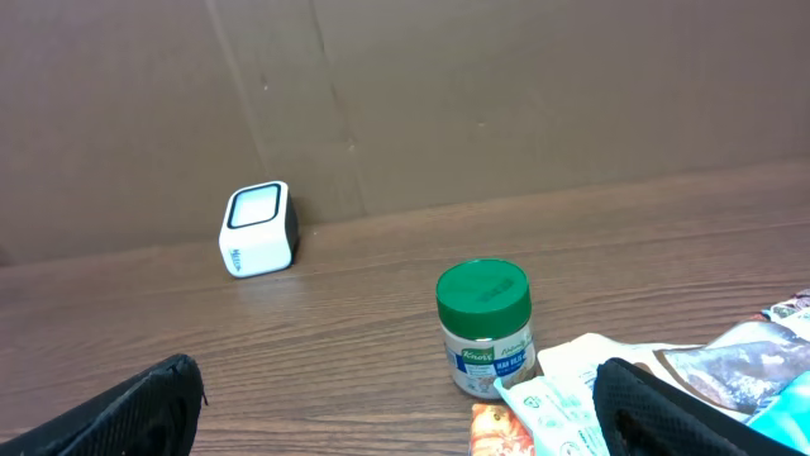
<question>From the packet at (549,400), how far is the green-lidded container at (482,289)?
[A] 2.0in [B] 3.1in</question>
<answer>B</answer>
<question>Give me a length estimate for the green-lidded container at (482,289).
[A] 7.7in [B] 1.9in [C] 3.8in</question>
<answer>C</answer>
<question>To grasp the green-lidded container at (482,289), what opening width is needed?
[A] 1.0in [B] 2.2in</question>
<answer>B</answer>
